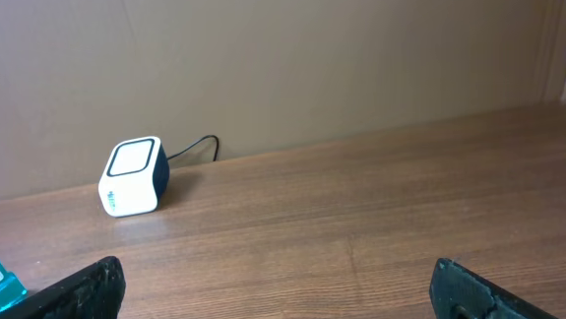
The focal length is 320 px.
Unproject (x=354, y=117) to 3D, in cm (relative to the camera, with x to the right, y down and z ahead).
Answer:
(14.0, -8.2, 62.5)

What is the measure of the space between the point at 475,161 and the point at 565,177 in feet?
0.332

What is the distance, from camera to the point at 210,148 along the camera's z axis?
25.25 inches

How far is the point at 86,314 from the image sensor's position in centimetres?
7.7

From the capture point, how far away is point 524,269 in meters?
0.301

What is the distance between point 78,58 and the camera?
1.814 ft

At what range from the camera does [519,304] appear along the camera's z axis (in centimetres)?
6.6

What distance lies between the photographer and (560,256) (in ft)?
1.009

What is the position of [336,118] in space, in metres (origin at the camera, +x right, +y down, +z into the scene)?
(0.104, -0.080, 0.624)

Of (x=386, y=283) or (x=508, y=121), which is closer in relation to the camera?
(x=386, y=283)

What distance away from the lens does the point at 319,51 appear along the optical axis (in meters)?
0.566

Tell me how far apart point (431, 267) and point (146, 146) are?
1.516 ft

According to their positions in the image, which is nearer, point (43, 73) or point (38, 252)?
point (38, 252)

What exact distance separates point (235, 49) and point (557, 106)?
1.981 feet

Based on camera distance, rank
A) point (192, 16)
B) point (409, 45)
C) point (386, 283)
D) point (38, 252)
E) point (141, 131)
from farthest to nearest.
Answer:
1. point (141, 131)
2. point (409, 45)
3. point (192, 16)
4. point (38, 252)
5. point (386, 283)

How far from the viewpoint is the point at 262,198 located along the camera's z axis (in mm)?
488

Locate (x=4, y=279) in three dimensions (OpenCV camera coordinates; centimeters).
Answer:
(-32.2, 13.8, 36.2)

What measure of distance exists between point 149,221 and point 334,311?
32.0 cm

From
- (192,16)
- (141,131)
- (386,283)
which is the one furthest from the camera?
(141,131)

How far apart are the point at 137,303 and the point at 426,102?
0.579 meters

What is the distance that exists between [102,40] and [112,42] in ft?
0.054

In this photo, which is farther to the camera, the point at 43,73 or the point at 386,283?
the point at 43,73

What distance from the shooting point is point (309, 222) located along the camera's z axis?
1.374 ft
